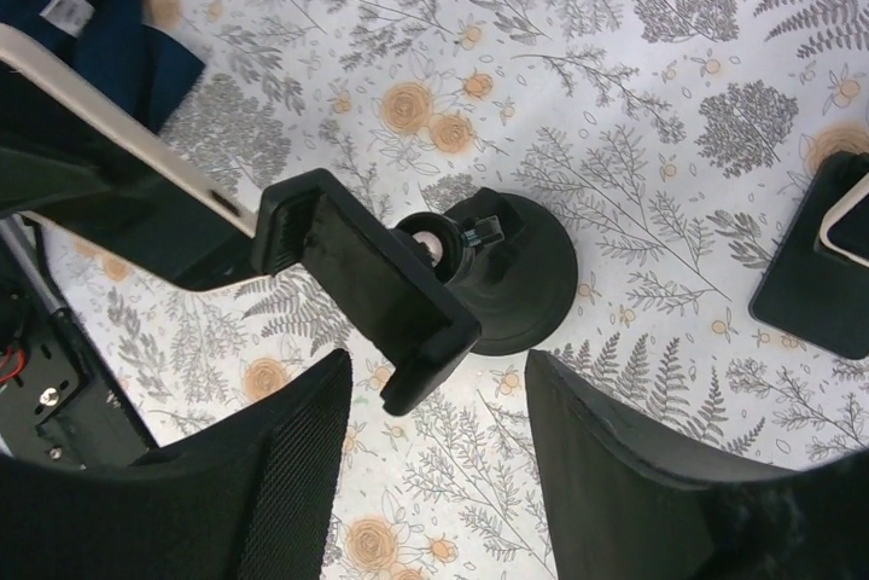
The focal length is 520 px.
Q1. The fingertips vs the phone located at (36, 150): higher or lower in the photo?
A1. lower

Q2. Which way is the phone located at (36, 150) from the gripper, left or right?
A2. left

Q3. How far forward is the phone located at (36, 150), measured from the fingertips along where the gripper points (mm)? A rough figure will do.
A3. 74

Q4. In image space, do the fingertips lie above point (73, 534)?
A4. yes

